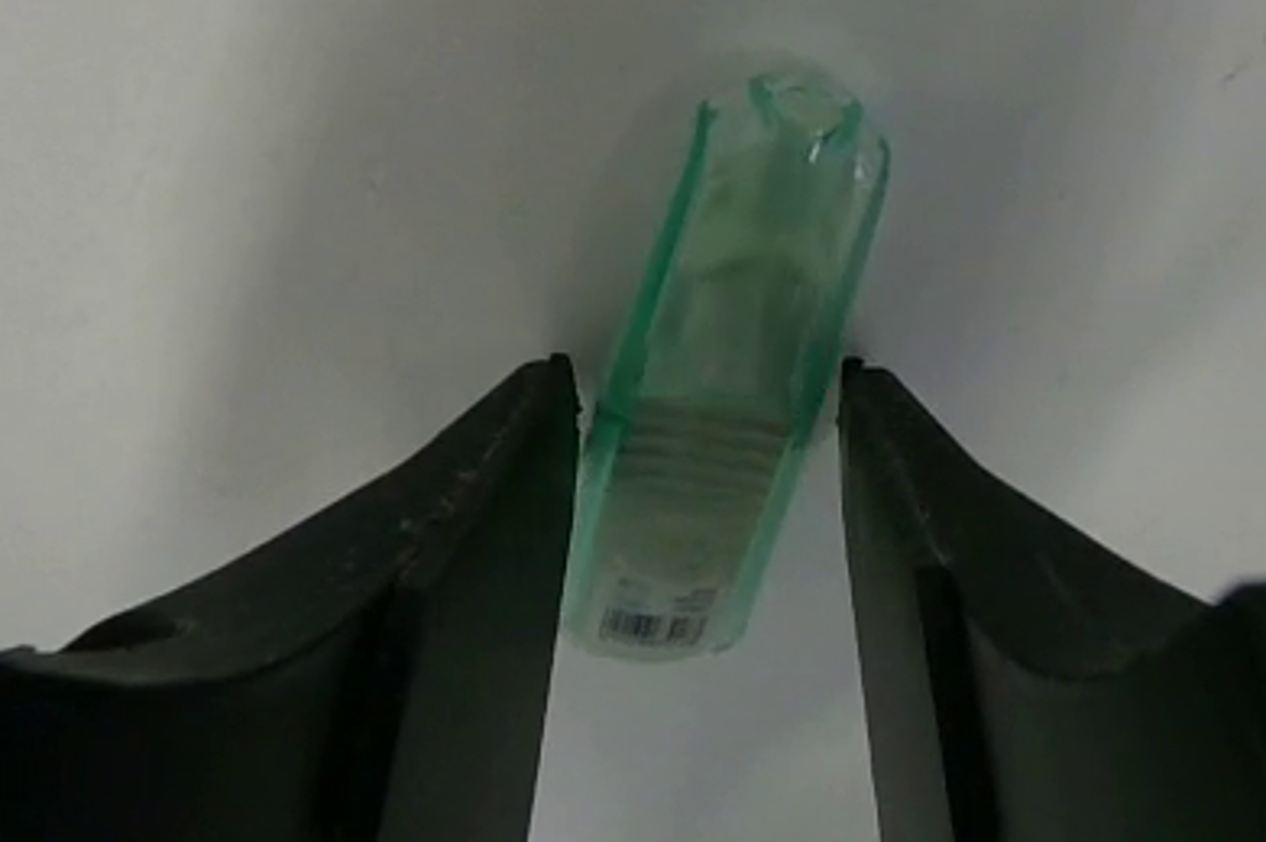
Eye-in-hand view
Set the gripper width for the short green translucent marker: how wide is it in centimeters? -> 2.4
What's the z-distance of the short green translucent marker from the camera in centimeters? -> 13.8
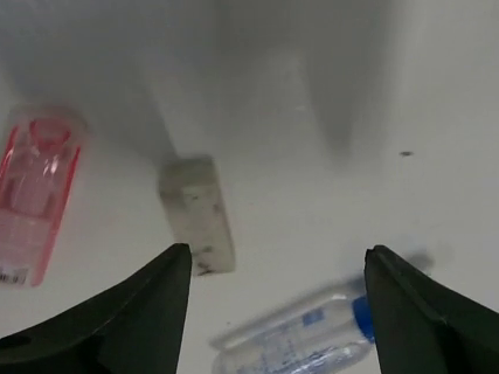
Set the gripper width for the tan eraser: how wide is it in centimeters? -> 2.1
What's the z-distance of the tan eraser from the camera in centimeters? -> 16.7
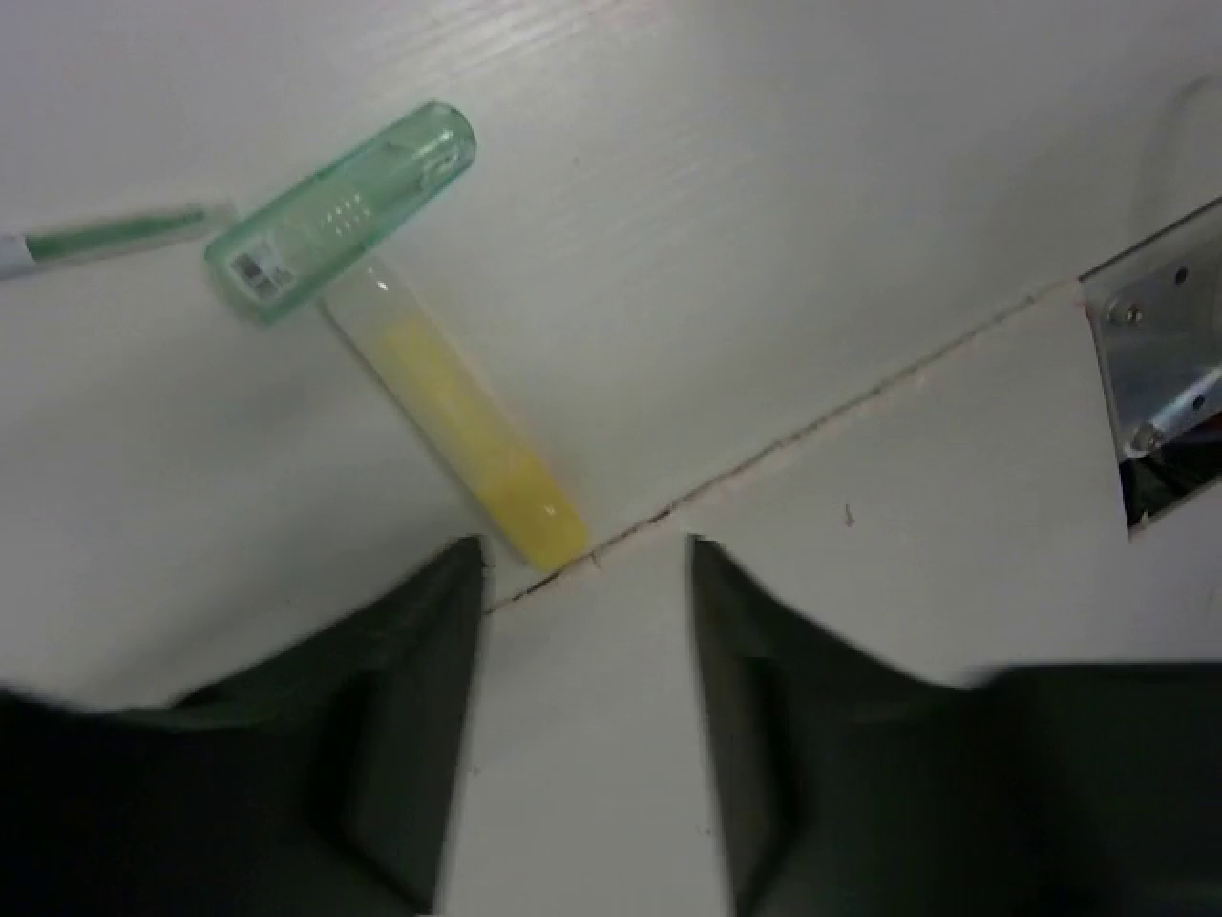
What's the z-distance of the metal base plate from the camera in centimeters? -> 31.6
